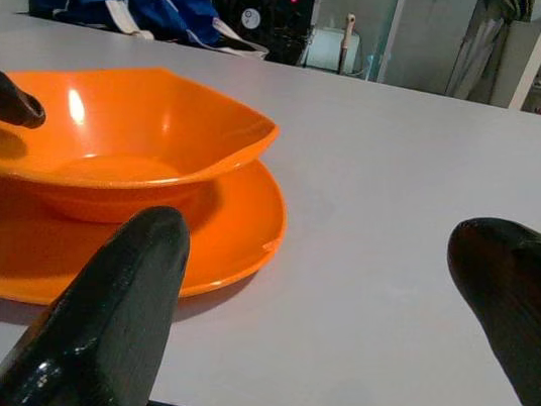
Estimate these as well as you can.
**Question:** Along the viewing direction, how far away is the surface at <335, 150>? No need to be exact.
**Answer:** The range from the camera to the surface at <335, 150> is 405 millimeters.

**Question:** What distance is the surface at <390, 234> from the camera at? No need to be exact.
**Answer:** Looking through the camera, the surface at <390, 234> is about 277 millimeters away.

**Question:** Is it more than 400 millimeters from the camera to the surface at <151, 40>? Yes or no?
**Answer:** yes

**Question:** the depth at the surface at <188, 154>? No need to be exact.
**Answer:** In camera coordinates, the surface at <188, 154> has a depth of 302 millimeters.

**Question:** What's the spatial distance between the surface at <65, 15> and the surface at <188, 154>? No need to be exact.
**Answer:** A straight line from the surface at <65, 15> to the surface at <188, 154> would be 743 millimeters long.

